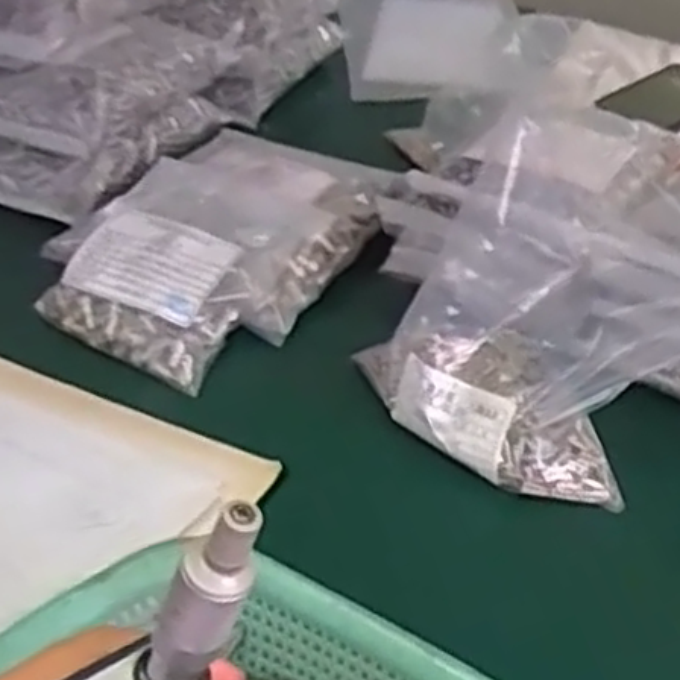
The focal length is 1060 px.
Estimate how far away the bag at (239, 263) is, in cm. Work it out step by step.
Opposite edges: (97, 351), (355, 163)
Actual size ~ 22.0 cm
Size in the image = sqrt((355 - 97)**2 + (351 - 163)**2) = 319 px
Distance = focal length * actual size / size in the image = 1060 * 22.0 / 319 = 73.1 cm
